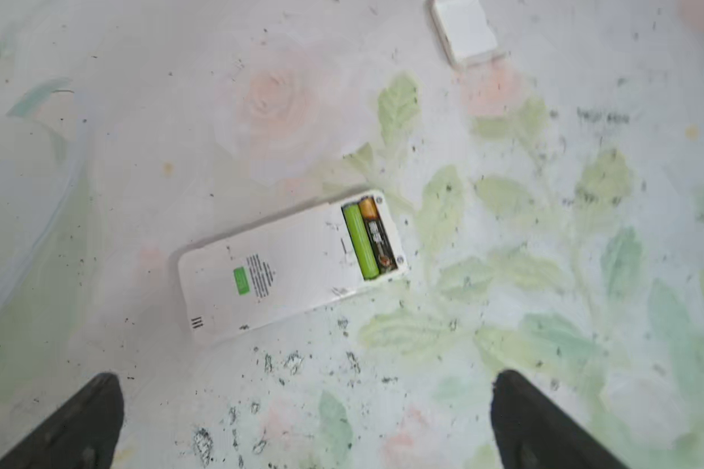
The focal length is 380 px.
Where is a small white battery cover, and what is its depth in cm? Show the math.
Pixel: (467, 39)
Edge pixels: (440, 37), (486, 17)
Size in pixels = sqrt((486 - 440)**2 + (37 - 17)**2) = 50 px
True size ~ 3.7 cm
Distance = focal length * true size / size in pixels = 380 * 3.7 / 50 = 28.1 cm
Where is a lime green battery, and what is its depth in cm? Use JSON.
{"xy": [354, 221], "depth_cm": 23.9}
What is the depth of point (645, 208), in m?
0.23
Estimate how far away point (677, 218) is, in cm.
22.9
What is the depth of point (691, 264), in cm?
22.3
